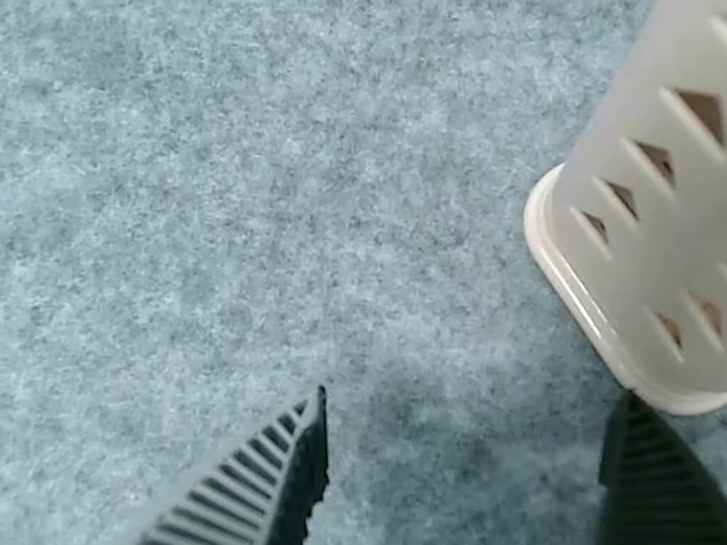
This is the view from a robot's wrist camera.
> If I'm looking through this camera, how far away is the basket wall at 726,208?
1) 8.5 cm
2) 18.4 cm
1
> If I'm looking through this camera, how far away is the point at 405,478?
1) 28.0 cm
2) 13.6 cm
2
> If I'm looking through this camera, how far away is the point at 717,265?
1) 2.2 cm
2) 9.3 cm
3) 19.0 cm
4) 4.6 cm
2
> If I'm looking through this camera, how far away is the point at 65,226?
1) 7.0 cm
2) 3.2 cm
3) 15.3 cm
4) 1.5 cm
3
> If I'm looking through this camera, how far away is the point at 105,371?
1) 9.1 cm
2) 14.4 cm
2
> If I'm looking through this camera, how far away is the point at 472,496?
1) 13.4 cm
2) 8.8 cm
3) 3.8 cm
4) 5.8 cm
1
